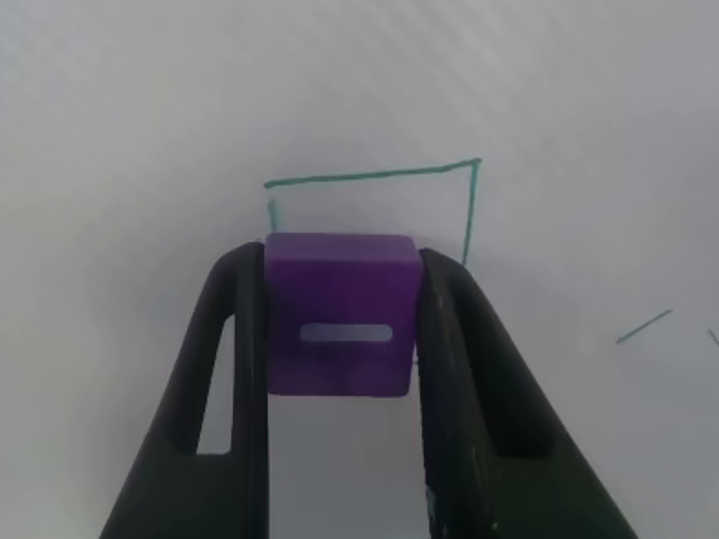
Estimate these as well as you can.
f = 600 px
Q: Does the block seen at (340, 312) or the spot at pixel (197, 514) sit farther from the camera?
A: The block seen at (340, 312)
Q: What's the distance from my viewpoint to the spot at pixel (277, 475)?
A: 16.5 cm
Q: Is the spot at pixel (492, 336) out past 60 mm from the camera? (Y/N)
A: Y
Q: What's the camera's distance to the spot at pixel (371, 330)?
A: 12.2 cm
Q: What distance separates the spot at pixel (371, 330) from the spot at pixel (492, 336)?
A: 2.8 cm
